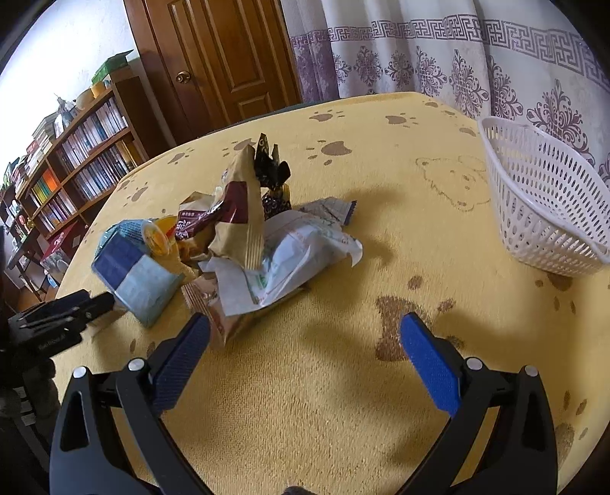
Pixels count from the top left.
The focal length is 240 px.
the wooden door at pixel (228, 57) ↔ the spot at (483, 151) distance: 121.8 centimeters
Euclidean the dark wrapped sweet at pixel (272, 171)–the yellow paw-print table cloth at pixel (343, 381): 14.2 centimeters
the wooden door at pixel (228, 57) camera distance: 85.2 centimeters
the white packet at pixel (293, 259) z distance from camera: 13.8 centimeters
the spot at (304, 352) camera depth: 13.6 centimeters
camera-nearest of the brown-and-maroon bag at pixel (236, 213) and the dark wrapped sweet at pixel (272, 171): the brown-and-maroon bag
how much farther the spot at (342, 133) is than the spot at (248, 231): 18.0 centimeters
